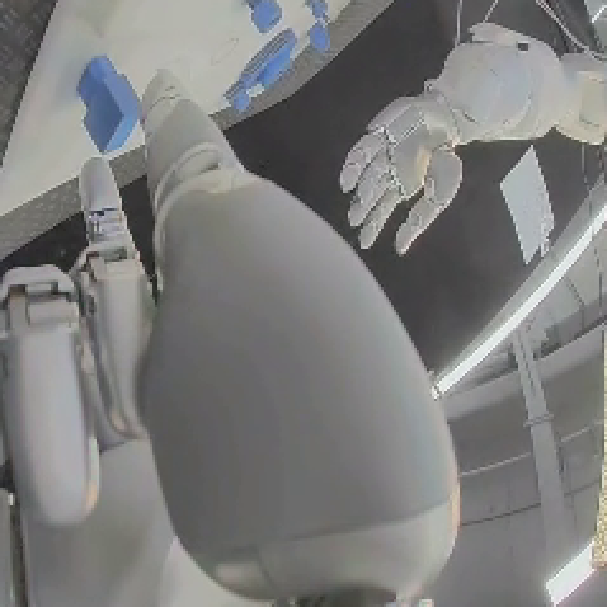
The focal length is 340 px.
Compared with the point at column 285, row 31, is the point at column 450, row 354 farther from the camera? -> Yes
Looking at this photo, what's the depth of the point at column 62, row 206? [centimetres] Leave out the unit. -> 21.6
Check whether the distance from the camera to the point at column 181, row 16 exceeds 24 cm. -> No
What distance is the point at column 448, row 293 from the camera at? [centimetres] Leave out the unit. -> 130.0
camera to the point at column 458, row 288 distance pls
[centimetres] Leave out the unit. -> 129.7
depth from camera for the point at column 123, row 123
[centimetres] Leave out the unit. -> 10.4
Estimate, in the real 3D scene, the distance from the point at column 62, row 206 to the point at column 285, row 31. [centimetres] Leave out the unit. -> 22.8
